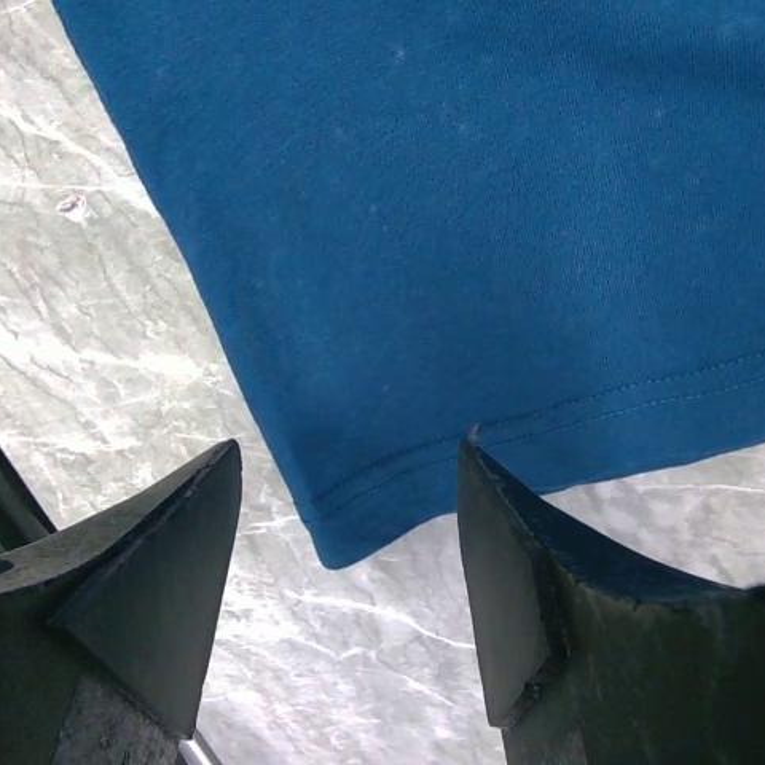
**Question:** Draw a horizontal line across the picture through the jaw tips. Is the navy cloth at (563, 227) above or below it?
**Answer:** Above

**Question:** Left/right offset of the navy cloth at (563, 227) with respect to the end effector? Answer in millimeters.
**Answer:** Right 52 mm

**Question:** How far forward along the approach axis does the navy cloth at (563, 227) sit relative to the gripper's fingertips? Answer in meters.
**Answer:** 0.043 m

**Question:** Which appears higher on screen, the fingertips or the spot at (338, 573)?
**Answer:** The fingertips

